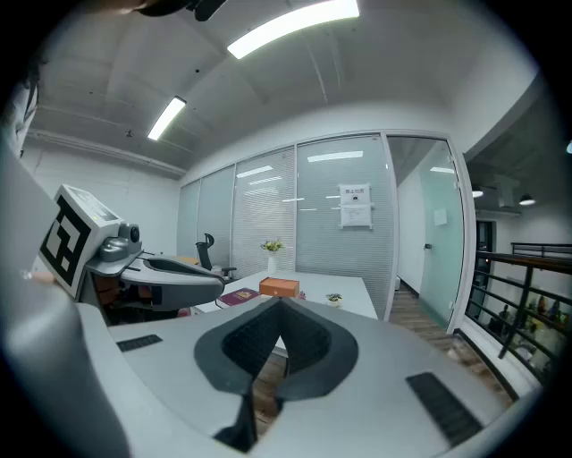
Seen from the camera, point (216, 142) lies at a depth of 7.9 feet.
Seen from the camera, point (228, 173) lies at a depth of 7.2 feet.
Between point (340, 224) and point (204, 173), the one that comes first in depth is point (340, 224).
